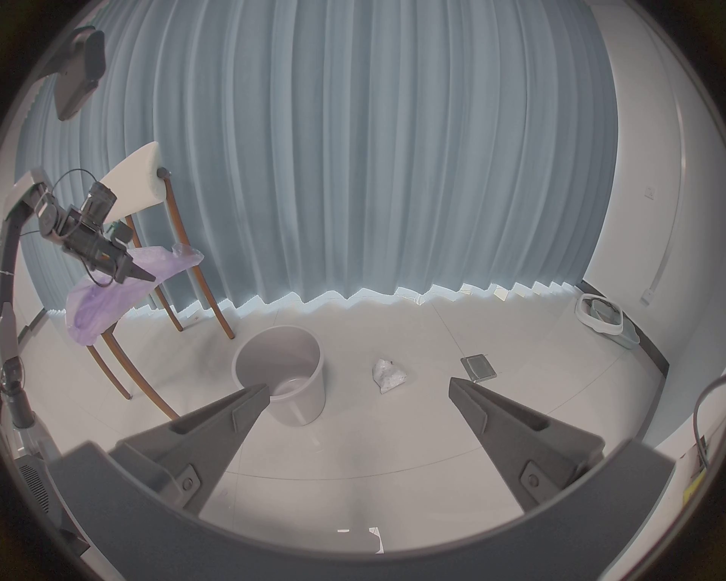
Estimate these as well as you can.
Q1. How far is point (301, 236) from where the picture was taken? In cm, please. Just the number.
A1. 74.9

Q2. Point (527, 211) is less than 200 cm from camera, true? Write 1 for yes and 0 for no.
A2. 1

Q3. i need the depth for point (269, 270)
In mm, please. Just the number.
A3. 839

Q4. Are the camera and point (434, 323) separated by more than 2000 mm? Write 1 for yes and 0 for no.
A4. 0

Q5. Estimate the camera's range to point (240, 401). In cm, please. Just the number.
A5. 6.9

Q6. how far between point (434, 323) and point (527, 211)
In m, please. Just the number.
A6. 0.748

